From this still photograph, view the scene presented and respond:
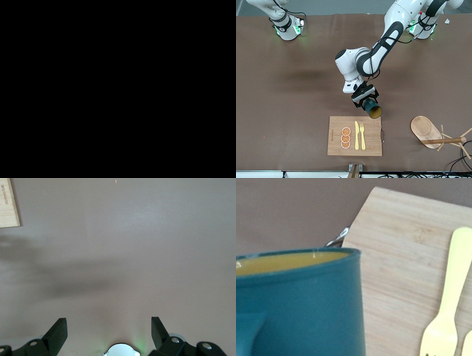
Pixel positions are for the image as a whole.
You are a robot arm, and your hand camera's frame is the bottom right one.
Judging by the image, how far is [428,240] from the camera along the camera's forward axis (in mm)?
355

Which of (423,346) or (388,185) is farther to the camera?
(388,185)

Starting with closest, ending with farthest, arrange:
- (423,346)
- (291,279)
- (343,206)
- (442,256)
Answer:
(291,279) < (423,346) < (442,256) < (343,206)

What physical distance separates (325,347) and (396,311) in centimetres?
20.4

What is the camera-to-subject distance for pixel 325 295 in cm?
11.1

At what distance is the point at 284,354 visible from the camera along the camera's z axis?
0.11 metres

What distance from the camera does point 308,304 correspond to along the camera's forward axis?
0.11 m

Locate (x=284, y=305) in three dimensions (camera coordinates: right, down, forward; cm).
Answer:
(-2.1, 1.2, 10.4)

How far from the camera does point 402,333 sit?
0.30 metres

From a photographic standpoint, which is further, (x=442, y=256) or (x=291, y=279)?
(x=442, y=256)

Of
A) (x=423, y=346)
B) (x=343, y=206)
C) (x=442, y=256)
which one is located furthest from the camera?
(x=343, y=206)

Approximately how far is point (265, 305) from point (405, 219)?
0.953 ft

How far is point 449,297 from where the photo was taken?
30.7cm

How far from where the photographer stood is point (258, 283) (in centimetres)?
10.0

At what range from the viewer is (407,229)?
36.5 centimetres

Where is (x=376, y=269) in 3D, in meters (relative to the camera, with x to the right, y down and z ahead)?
(0.020, 0.002, 0.340)

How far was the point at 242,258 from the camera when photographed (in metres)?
0.16

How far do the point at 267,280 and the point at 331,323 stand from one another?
2.7cm

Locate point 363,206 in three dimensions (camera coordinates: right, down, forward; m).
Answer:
(0.010, -0.066, 0.391)

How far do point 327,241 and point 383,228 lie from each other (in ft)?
0.20

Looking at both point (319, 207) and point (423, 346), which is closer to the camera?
point (423, 346)

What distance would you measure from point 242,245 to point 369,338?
19.2 cm
